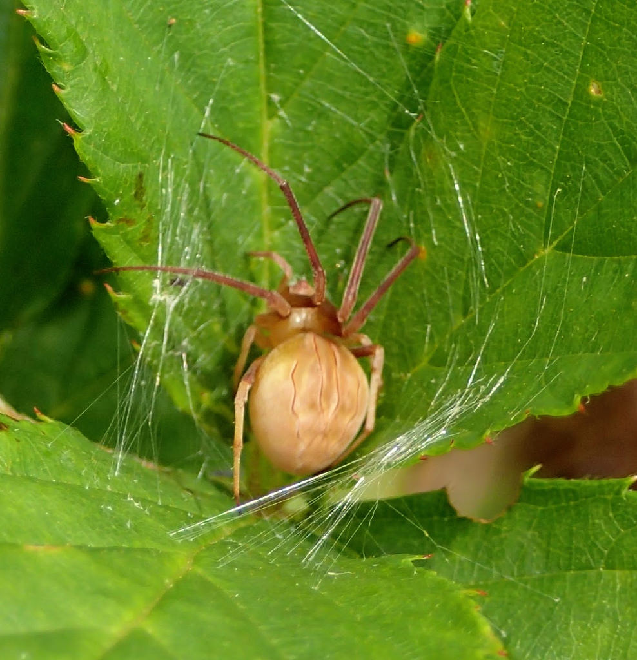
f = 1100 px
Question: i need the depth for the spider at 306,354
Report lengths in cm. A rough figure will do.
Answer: 5

